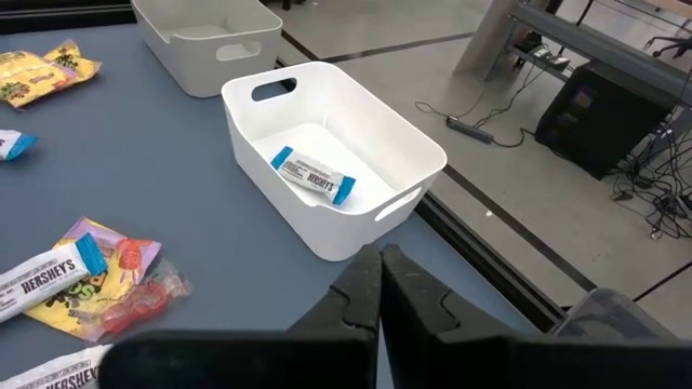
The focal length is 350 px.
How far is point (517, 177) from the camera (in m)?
1.864
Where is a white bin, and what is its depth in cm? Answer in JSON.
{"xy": [328, 119], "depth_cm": 42.5}
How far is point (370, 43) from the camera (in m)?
2.621
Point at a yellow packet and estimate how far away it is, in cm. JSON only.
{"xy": [32, 77], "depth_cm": 37.6}
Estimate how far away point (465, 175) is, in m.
1.794
